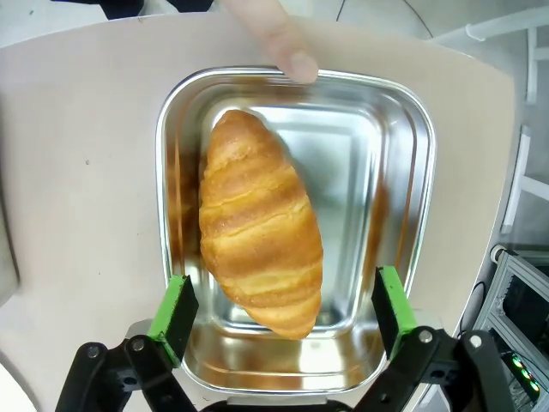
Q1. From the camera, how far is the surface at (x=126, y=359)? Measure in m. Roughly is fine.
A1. approx. 0.09 meters

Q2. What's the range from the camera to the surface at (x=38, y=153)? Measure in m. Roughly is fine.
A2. approx. 0.18 meters

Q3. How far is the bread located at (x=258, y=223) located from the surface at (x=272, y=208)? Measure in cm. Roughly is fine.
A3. approx. 1 centimeter

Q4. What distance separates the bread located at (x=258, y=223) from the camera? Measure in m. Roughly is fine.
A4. approx. 0.15 meters

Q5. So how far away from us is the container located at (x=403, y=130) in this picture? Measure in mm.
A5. approx. 148 millimeters

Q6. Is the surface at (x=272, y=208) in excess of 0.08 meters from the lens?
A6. yes

